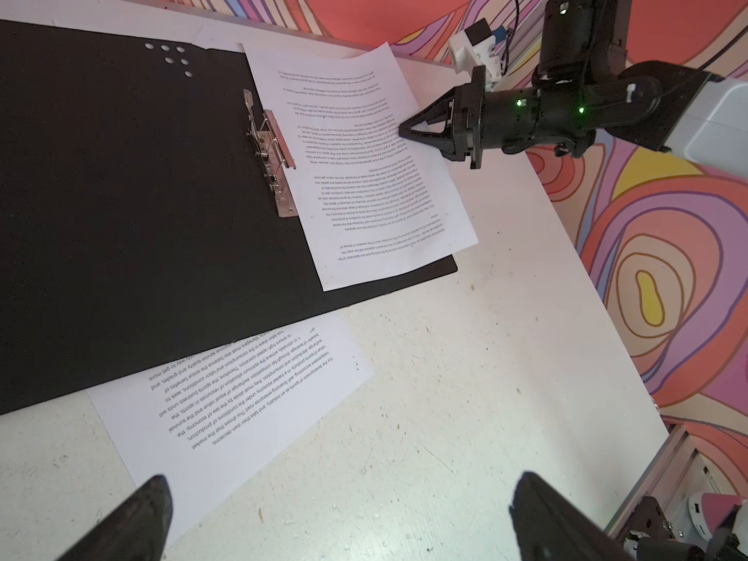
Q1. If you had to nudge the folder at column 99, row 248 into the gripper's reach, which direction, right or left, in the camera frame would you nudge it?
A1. Right.

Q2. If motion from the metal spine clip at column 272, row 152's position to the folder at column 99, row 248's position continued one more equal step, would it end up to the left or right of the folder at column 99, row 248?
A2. Left.

